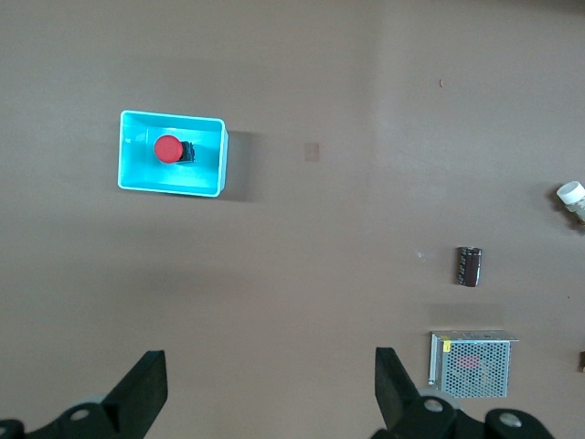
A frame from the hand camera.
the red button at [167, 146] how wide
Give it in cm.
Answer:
Approximately 3.7 centimeters.
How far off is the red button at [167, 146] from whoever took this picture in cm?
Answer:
Approximately 48.1 centimeters.
